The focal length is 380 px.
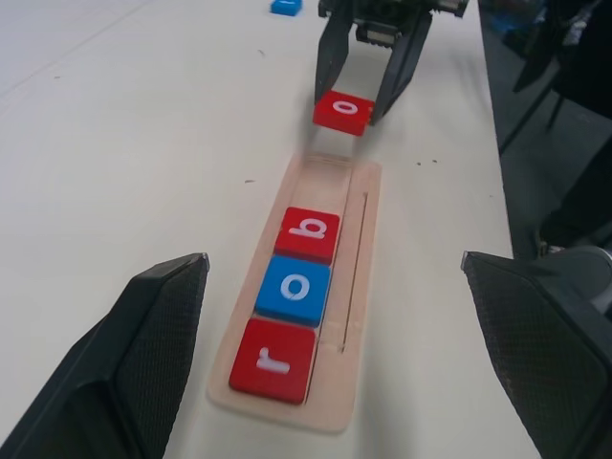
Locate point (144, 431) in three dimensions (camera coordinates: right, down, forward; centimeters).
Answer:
(-2.8, 3.4, 6.6)

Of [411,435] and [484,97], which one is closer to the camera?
[411,435]

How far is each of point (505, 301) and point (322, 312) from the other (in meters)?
0.102

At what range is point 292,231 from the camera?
200mm

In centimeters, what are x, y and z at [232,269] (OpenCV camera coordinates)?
(-3.8, 1.8, 19.7)

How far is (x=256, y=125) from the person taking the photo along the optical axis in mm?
281

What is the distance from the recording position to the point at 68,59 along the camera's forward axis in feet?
1.095

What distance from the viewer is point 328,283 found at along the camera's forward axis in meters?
0.182

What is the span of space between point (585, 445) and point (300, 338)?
11.3cm

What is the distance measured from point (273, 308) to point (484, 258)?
100 millimetres

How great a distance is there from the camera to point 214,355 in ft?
0.545

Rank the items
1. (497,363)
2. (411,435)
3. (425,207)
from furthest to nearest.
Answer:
(425,207) → (411,435) → (497,363)

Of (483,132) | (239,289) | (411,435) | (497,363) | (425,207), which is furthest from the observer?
(483,132)

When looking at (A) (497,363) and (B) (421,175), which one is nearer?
(A) (497,363)

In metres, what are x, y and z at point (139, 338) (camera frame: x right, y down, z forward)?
(-0.029, 0.018, 0.065)

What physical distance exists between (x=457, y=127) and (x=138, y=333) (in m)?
0.292

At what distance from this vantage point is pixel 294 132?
0.278 meters

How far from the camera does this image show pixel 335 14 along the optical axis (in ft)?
0.766

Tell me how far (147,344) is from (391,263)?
6.13 inches

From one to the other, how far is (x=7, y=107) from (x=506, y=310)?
1.159 ft

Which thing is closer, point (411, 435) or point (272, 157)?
point (411, 435)

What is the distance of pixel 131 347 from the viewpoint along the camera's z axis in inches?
2.46

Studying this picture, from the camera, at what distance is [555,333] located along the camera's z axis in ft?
0.219
